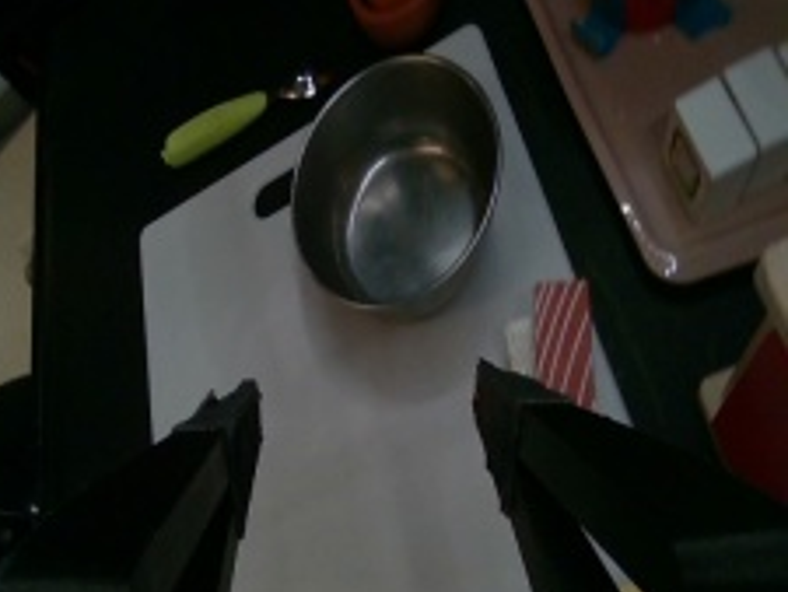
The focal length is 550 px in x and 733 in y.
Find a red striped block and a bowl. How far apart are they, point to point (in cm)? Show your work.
Red striped block: at (562, 317), depth: about 26.8 cm
Bowl: at (397, 180), depth: about 36.3 cm
Difference in the image plane: about 9.9 cm
Depth difference = 36.3 - 26.8 = 9.5 cm
Straight-line distance = sqrt(difference in the image plane^2 + depth difference^2) = sqrt(9.9^2 + 9.5^2) = 13.7 cm
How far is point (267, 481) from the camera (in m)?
0.33
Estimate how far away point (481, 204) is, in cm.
33.3
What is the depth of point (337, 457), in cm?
32.3
